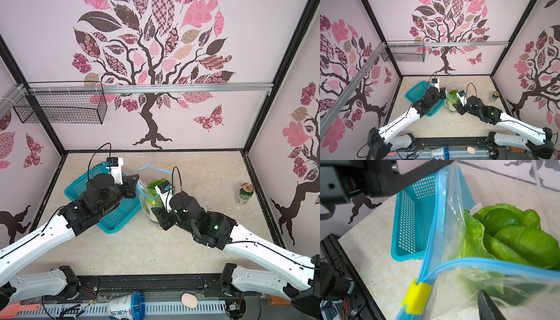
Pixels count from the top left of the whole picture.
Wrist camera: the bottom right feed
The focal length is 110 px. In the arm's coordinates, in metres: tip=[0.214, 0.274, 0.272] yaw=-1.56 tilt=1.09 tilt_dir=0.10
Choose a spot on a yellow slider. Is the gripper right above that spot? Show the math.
Yellow slider: pixel (417, 297)
Going straight down, the gripper lands at: (466, 311)
Offset right in the image ≈ -0.017 m
Offset up in the image ≈ -0.003 m
Image right, in the arm's axes = (cos(yaw), sin(yaw)) = (cos(-1.56), sin(-1.56)) = (0.011, -1.000)
Image up, in the arm's axes = (-sin(yaw), cos(yaw)) = (1.000, 0.011)
Move = offset right × image right + offset up × image up = -0.017 × (0.011, -1.000) + (-0.003) × (1.000, 0.011) = (-0.003, 0.017) m
Target = tip + move = (0.214, 0.274) + (-0.003, 0.017) = (0.211, 0.291) m
Distance to move = √((-0.003)² + 0.017²) = 0.017 m
Lined up (within 0.02 m)? 0.017 < 0.02, so yes
